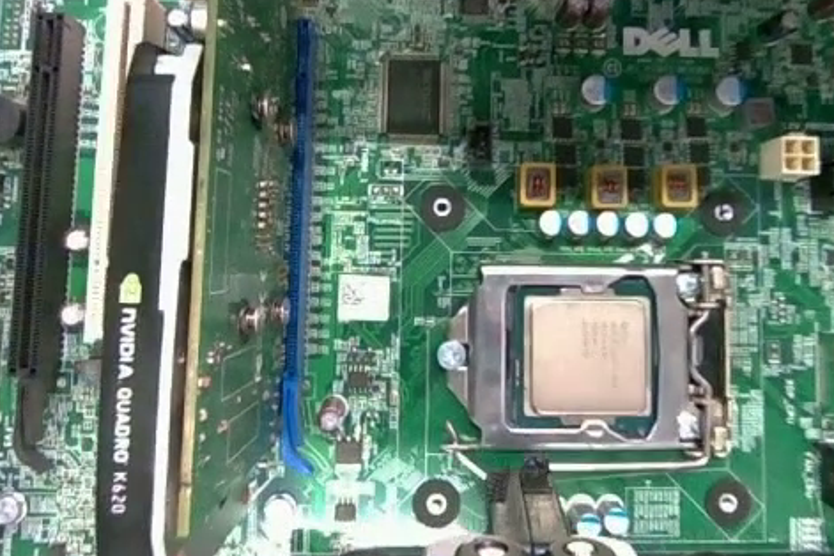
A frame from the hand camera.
Prompt: For a two-finger grasp, how wide is the CPU socket in centimetres? No need to be exact.
Response: Something like 5 cm.

Prompt: Give an estimate of the overall length of the CPU socket. [centimetres] No need to be exact.
Response: I'd guess 7 cm.

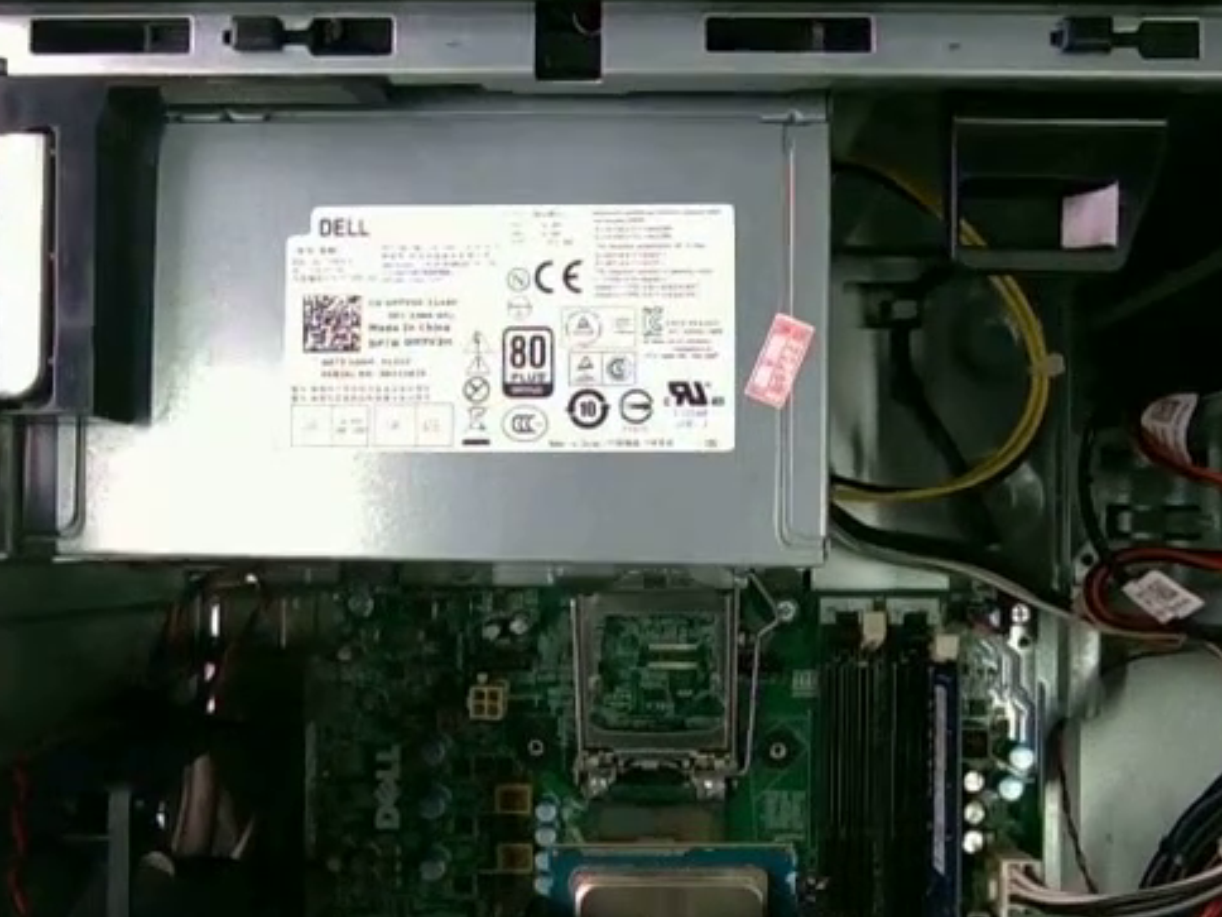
Prompt: For a two-finger grasp, how wide is the power supply in centimetres? No need to be exact.
Response: Something like 8 cm.

Prompt: Give an estimate of the overall length of the power supply. [centimetres] No need to be exact.
Response: I'd guess 12 cm.

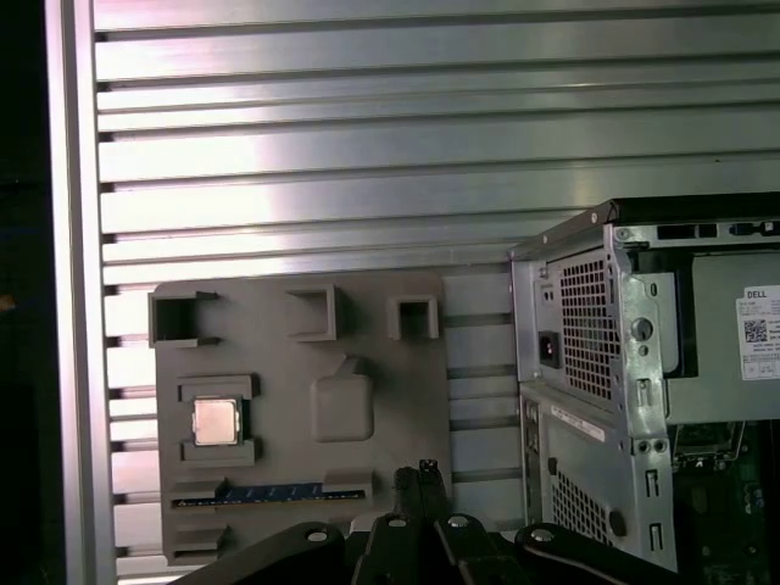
Prompt: For a two-finger grasp, how wide is the cpu in centimetres? No need to be exact.
Response: Something like 3 cm.

